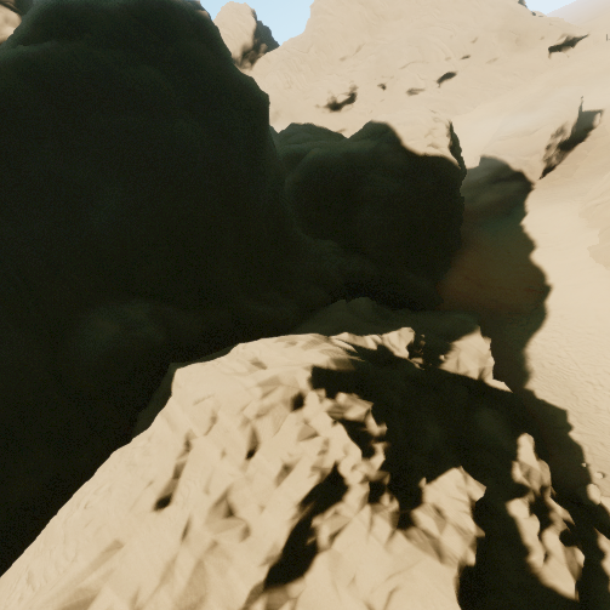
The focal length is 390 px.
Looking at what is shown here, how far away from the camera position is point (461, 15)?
60266mm

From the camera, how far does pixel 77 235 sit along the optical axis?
801 inches

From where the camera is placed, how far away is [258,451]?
10424 millimetres

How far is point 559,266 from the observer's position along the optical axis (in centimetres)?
2666

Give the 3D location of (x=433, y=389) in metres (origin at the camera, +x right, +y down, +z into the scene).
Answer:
(5.64, 3.75, 16.68)

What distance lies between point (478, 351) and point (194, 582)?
56.3ft

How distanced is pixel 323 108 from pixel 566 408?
6408 cm

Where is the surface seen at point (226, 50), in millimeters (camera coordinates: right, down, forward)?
(-4797, -15534, 24728)

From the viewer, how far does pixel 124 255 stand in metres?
19.9

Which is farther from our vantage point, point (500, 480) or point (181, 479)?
point (500, 480)

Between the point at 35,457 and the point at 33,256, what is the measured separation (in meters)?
9.74

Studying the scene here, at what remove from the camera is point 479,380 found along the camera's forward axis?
61.9 feet

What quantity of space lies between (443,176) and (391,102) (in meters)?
41.8

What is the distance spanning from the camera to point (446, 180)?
29.8m

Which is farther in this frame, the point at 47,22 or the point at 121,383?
the point at 47,22

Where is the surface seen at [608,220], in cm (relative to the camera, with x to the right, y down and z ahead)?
(2002, -554, 2549)

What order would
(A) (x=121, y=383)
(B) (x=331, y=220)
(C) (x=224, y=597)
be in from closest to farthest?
(C) (x=224, y=597)
(A) (x=121, y=383)
(B) (x=331, y=220)

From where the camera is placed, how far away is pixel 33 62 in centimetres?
2114

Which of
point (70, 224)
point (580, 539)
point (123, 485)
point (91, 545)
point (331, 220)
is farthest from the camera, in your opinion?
point (331, 220)

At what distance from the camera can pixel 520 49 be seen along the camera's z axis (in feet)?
185

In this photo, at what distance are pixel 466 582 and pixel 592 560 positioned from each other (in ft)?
19.0

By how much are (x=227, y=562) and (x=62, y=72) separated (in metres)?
24.0

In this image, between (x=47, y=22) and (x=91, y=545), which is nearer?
(x=91, y=545)
